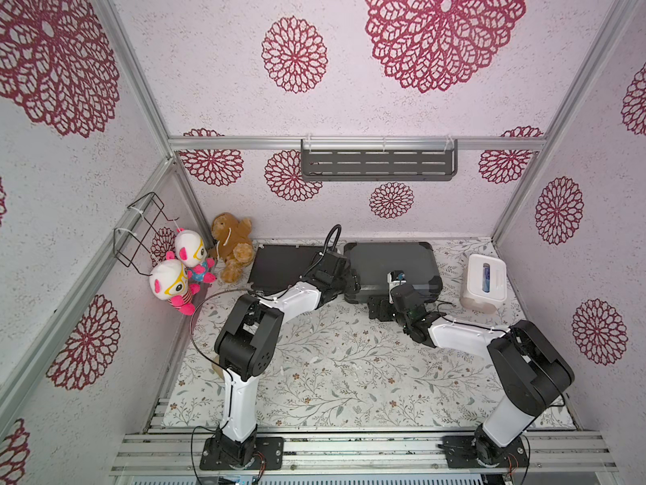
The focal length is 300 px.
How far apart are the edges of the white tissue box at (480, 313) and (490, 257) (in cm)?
20.6
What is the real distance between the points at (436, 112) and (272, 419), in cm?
99.5
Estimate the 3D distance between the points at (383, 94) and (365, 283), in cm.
55.9
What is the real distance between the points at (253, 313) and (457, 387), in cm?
63.2
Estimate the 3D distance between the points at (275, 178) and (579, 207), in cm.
94.7
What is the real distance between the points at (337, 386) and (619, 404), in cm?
70.3
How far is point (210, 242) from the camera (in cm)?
125.2
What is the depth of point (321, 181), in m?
1.080
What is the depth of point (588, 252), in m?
0.831
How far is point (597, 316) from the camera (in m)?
0.798
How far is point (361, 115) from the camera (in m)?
0.901
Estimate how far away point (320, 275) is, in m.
0.795
